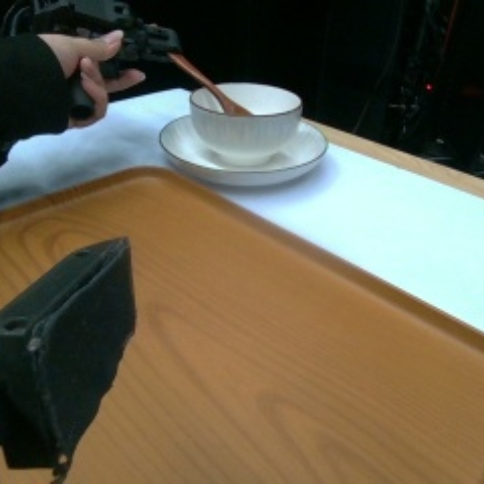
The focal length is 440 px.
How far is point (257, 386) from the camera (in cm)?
24.0
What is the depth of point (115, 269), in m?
0.084
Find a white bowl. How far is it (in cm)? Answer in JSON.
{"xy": [245, 138], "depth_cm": 41.4}
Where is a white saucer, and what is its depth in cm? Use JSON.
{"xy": [297, 156], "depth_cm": 46.8}
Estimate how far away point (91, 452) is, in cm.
20.4
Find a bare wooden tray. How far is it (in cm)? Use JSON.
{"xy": [301, 378], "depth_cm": 24.7}
